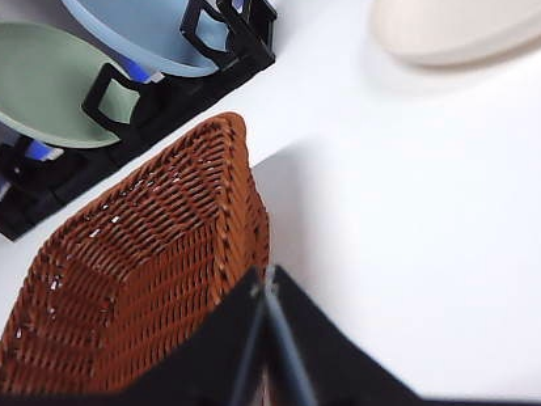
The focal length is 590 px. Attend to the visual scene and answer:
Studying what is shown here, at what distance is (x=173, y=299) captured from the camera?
378 mm

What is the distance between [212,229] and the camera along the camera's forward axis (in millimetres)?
398

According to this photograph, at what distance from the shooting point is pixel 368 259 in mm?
308

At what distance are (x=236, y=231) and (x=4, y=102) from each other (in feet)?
1.295

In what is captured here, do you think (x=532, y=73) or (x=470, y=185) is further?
(x=532, y=73)

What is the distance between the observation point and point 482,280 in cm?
25.6

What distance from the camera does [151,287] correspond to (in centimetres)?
40.5

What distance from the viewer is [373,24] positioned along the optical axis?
0.423m

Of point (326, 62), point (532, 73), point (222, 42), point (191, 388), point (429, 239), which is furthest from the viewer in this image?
point (222, 42)

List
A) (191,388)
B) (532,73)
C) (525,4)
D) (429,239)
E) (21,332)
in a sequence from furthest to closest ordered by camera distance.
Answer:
(21,332) > (525,4) > (532,73) > (429,239) > (191,388)

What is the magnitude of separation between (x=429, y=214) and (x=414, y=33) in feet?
0.541

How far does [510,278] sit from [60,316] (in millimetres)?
285

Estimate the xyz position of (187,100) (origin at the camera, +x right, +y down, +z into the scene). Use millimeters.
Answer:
(-84, -105, 596)

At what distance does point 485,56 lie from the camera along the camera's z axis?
0.351 m

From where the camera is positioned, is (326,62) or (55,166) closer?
(326,62)

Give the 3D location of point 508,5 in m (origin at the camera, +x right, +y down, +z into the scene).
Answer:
(0.148, -0.123, 0.363)

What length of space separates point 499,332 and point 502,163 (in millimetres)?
91

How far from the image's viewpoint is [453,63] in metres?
0.368

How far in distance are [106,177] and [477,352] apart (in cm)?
50.5

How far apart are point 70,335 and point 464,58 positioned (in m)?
0.302

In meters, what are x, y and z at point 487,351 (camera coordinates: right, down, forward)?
(0.084, 0.058, 0.235)

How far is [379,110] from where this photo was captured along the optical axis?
391 mm

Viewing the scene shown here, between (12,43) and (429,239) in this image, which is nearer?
(429,239)
